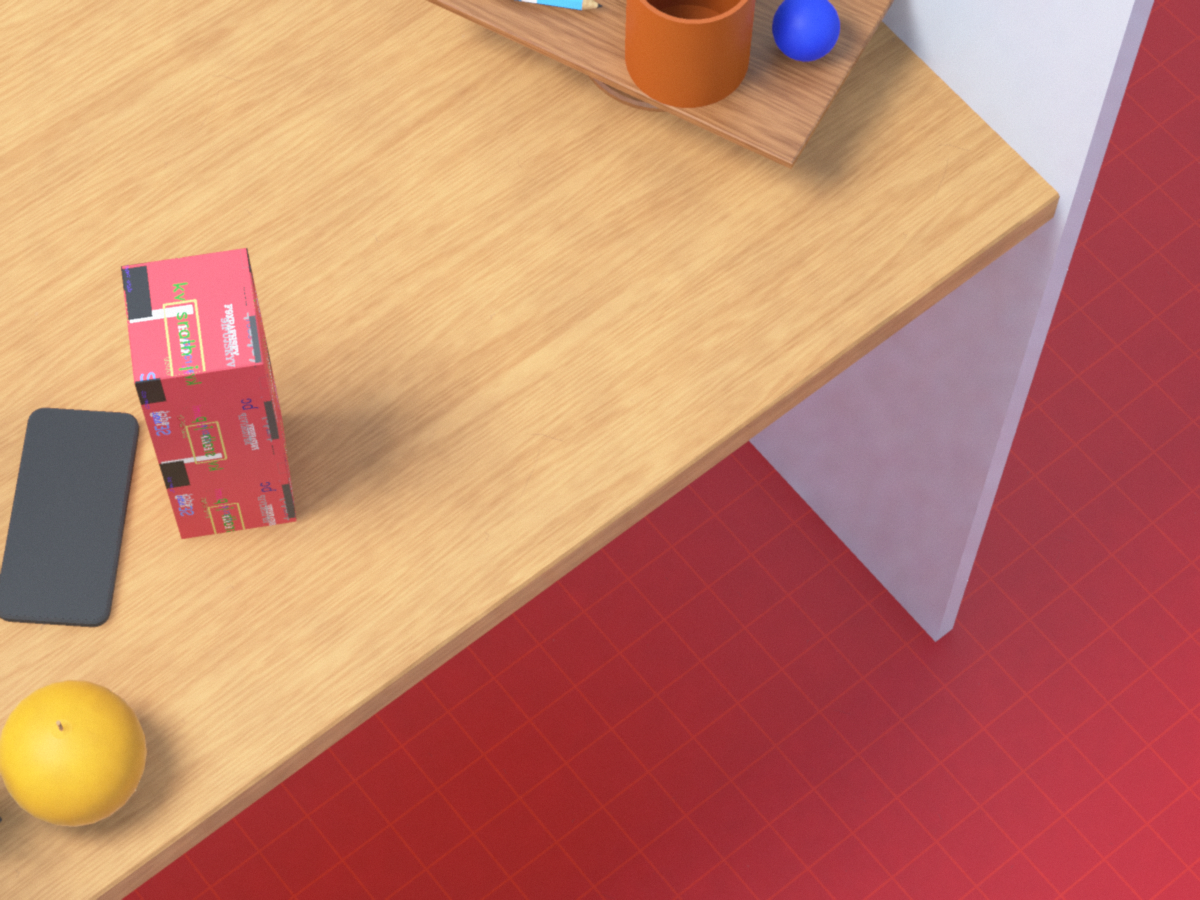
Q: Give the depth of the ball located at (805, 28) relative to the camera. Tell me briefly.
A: Roughly 1.71 m.
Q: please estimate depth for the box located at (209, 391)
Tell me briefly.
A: 1.50 m.
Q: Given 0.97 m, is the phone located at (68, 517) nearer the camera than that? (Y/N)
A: N
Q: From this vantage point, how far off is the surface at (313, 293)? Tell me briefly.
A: Close to 1.74 m.
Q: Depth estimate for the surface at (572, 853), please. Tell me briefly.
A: Around 2.34 m.
